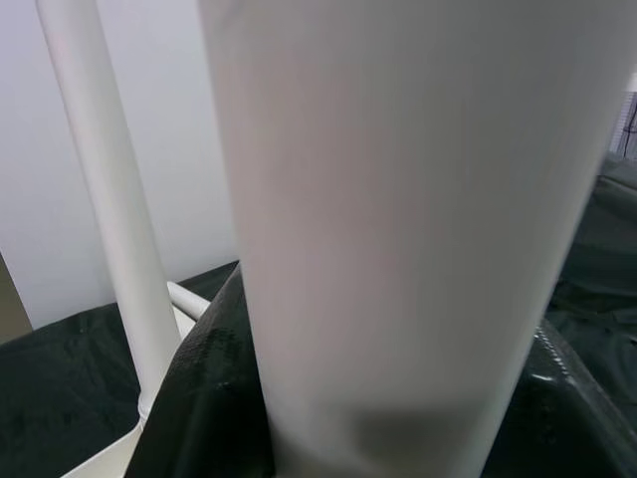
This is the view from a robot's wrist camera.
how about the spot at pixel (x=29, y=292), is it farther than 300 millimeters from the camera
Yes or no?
Yes.
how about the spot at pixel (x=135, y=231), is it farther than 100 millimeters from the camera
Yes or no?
Yes.
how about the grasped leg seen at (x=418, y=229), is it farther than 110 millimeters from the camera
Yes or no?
No.
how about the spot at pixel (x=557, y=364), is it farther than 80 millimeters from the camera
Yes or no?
No.
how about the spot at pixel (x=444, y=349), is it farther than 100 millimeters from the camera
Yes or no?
No.
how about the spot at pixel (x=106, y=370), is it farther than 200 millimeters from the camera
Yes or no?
Yes.
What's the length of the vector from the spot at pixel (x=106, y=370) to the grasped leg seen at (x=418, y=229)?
Just about 490 millimeters.
